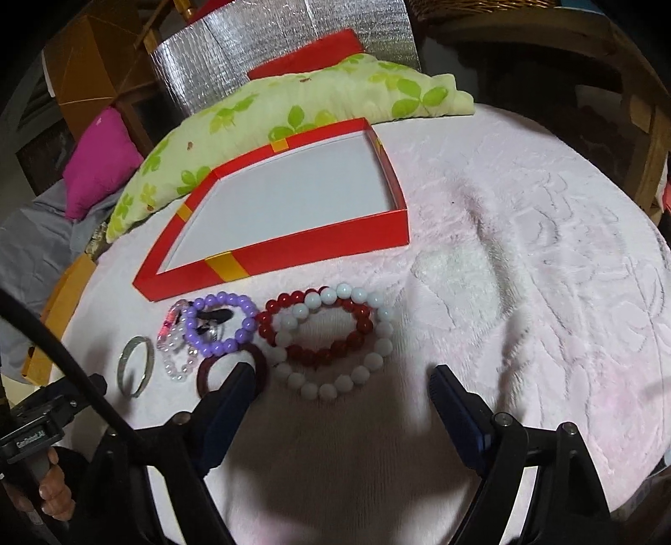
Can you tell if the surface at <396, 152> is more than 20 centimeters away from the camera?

yes

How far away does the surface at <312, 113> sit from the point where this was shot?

~35.7 centimeters

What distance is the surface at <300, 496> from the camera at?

~9.9 centimeters

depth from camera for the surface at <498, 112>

~35.2 centimeters

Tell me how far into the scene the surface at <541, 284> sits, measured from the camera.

~12.7 centimeters

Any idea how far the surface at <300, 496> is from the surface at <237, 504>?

~4.2 centimeters

